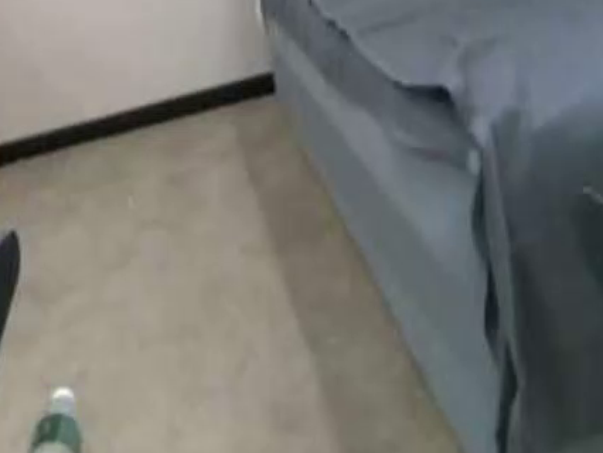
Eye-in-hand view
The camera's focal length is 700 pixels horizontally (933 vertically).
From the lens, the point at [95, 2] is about 187 cm away.
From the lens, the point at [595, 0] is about 76 cm away.
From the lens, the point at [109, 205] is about 153 cm away.
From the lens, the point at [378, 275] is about 86 cm away.
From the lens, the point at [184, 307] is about 111 cm away.
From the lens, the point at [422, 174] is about 63 cm away.
